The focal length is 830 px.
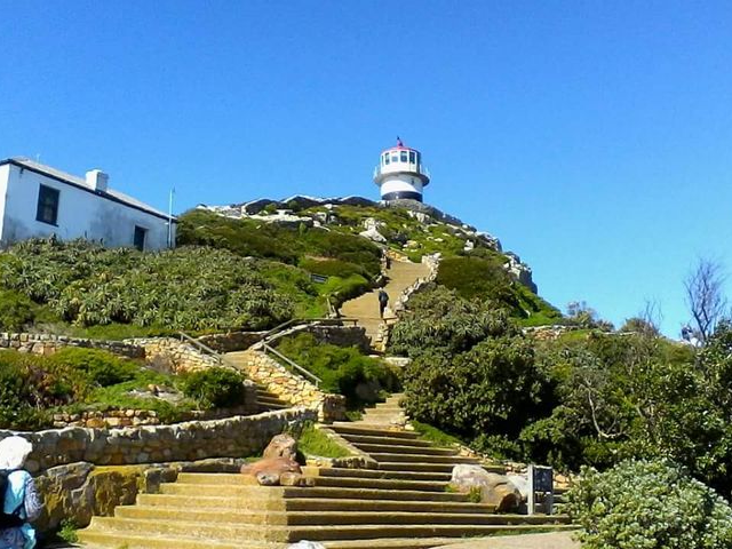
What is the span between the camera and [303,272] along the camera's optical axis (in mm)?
38508

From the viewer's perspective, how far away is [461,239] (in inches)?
2780

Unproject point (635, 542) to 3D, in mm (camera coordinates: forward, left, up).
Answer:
(9385, -3067, -3055)

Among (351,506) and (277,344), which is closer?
(351,506)

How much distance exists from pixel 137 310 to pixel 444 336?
31.7 feet

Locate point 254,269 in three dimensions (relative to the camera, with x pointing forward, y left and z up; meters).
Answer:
(35.20, 4.68, 0.22)

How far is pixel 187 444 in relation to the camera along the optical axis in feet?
46.8

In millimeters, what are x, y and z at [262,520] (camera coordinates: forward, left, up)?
(11223, 1384, -3302)

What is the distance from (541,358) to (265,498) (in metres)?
12.6

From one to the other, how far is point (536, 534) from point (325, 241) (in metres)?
39.7

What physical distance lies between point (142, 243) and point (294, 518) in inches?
1028

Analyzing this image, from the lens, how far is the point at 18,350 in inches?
743

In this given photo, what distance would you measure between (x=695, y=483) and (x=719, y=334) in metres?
2.54

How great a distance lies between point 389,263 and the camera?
165 feet

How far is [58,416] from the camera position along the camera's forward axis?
46.9 feet

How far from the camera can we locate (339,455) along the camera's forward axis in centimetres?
1533

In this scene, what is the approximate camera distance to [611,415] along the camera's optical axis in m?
19.2

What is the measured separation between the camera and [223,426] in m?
14.9

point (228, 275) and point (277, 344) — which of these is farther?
point (228, 275)

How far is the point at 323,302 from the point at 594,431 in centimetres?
1556

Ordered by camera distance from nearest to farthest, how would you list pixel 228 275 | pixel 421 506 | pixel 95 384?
pixel 421 506, pixel 95 384, pixel 228 275

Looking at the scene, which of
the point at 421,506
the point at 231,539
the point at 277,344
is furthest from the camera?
the point at 277,344

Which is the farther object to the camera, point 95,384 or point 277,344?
point 277,344
